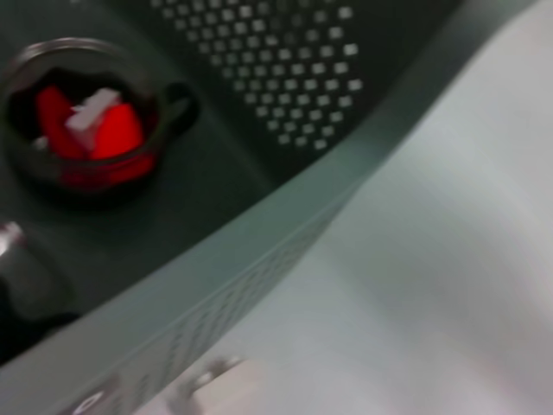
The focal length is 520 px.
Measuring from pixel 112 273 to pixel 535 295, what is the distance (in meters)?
0.244

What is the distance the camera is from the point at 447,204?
33.7 cm

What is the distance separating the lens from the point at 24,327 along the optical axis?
0.729 ft

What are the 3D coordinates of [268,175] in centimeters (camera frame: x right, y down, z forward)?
(-0.1, -2.0, 29.7)

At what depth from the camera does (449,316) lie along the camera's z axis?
29.5 cm

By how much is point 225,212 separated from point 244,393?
0.304 feet

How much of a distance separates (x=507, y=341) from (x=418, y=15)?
19.4 cm

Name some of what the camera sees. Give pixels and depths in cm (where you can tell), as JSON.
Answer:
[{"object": "block", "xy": [230, 388], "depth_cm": 23.1}, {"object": "clear handled teacup", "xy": [82, 120]}]

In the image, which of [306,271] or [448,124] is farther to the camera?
[448,124]

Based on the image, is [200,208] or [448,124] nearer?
[200,208]

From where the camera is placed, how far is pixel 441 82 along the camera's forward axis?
116 millimetres

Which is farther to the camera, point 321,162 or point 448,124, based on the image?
point 448,124

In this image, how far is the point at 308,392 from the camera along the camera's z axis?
0.253m

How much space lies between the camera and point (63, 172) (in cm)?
22.3

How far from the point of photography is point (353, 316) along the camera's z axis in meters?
0.280

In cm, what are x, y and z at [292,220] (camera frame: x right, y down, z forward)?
(0.5, 0.2, 10.9)

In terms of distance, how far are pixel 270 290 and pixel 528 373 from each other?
0.497 feet

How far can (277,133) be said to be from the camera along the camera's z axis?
11.04 inches
